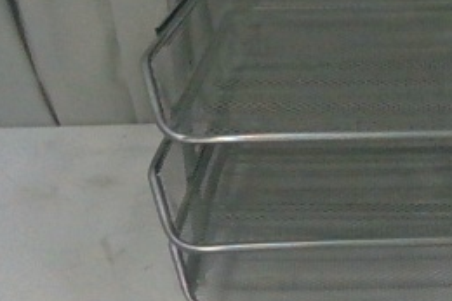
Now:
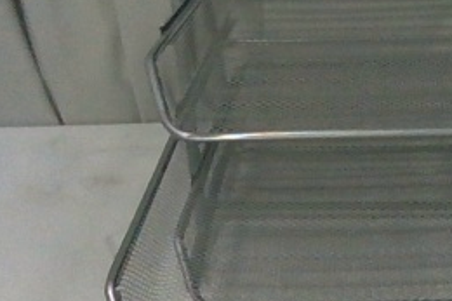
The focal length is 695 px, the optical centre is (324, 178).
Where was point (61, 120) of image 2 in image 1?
[57, 121]
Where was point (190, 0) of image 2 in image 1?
[186, 1]
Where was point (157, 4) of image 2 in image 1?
[153, 5]
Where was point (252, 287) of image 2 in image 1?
[249, 290]
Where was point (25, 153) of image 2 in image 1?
[21, 155]
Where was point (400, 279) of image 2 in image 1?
[397, 281]
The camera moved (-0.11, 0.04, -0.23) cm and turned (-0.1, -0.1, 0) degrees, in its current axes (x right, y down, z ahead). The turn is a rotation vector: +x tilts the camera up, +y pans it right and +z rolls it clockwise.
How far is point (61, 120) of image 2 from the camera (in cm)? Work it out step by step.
Match in image 1: (57, 121)
Lens distortion: small
Without the rotation = (57, 121) rotated by (0.1, 0.1, 0) degrees = (58, 120)
Parallax in x = 58 − 61 = -3 px, too small to triangulate
Estimated depth ≈ 74.2 cm
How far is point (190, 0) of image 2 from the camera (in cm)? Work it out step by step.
Match in image 1: (186, 1)
Lens distortion: small
Without the rotation = (186, 1) rotated by (0.1, 0.1, 0) degrees = (187, 0)
Parallax in x = 187 − 190 = -3 px, too small to triangulate
Estimated depth ≈ 48.5 cm
